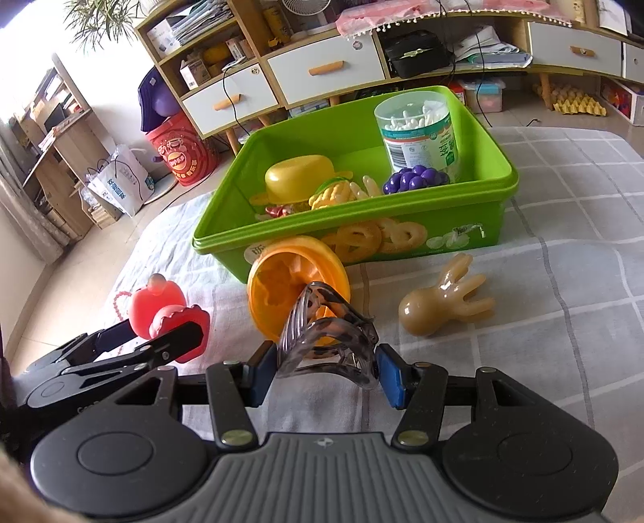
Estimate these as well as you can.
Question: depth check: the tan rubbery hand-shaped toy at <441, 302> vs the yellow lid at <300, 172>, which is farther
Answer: The yellow lid

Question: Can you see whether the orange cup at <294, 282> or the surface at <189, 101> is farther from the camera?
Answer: The surface at <189, 101>

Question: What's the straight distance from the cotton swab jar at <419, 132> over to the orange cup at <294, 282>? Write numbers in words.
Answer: One hundred fifty-four millimetres

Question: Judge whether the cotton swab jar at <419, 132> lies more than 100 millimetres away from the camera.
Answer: Yes

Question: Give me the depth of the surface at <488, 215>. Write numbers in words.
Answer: One hundred seventy-five millimetres

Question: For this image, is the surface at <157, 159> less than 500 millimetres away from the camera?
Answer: No

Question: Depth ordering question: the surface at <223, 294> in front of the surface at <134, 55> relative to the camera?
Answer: Yes

